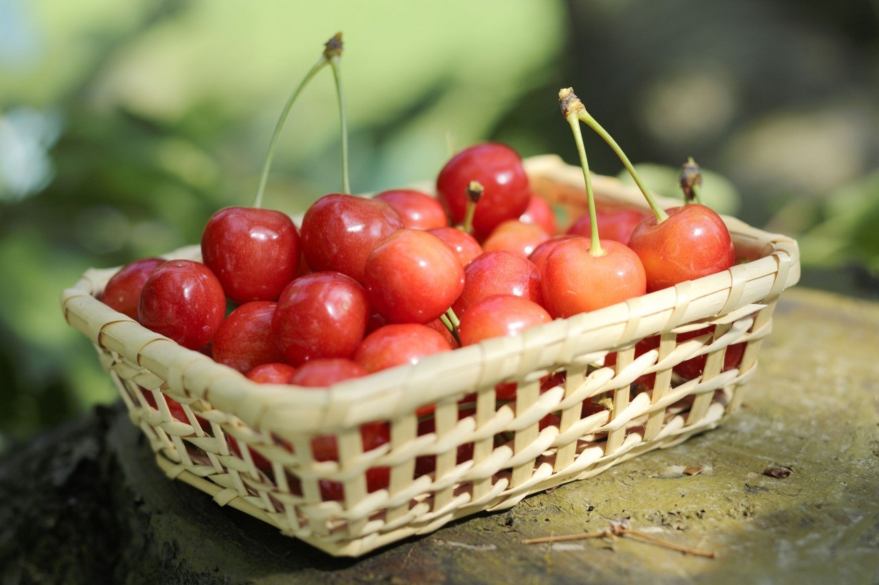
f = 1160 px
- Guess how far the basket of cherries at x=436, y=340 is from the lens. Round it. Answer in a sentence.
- The depth of the basket of cherries at x=436, y=340 is 25 cm.
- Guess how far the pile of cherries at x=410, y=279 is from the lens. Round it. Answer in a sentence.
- The depth of the pile of cherries at x=410, y=279 is 26 cm.
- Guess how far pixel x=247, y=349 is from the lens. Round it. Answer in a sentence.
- The depth of pixel x=247, y=349 is 27 cm.
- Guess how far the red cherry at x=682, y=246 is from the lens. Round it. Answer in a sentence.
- The depth of the red cherry at x=682, y=246 is 27 cm.
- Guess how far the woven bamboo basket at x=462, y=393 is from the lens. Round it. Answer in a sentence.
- The depth of the woven bamboo basket at x=462, y=393 is 23 cm.
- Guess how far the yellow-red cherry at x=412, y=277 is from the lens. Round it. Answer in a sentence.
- The depth of the yellow-red cherry at x=412, y=277 is 26 cm.
